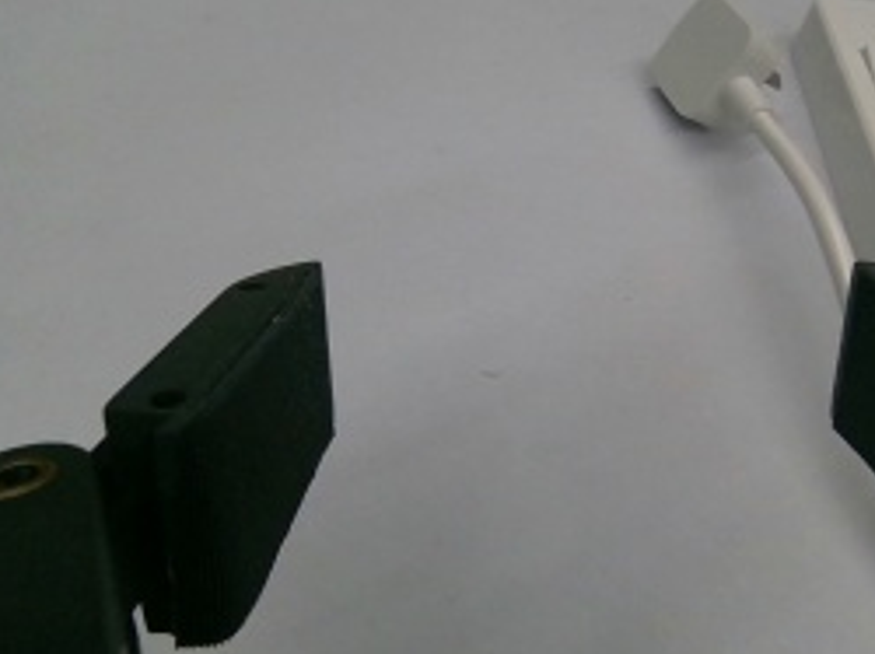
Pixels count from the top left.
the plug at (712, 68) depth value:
0.251 m.
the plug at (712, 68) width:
0.035 m.
